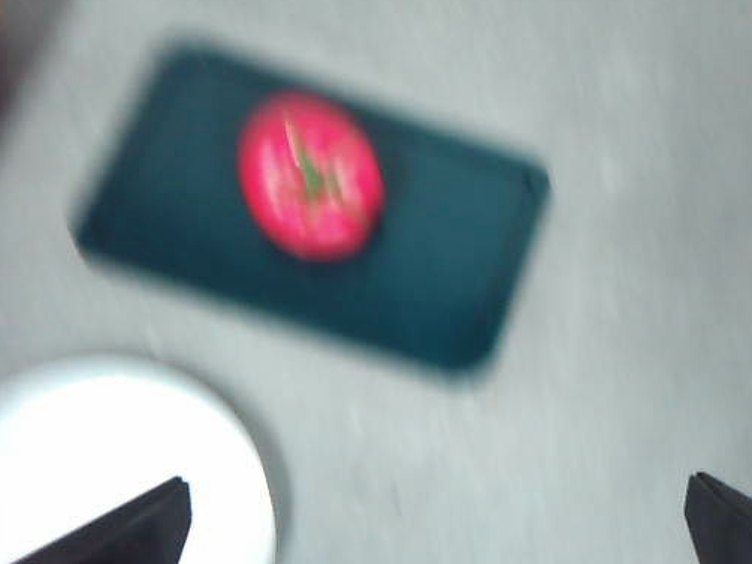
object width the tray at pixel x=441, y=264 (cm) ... 14.7
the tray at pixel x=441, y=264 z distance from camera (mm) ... 426
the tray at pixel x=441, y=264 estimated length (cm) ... 26.0
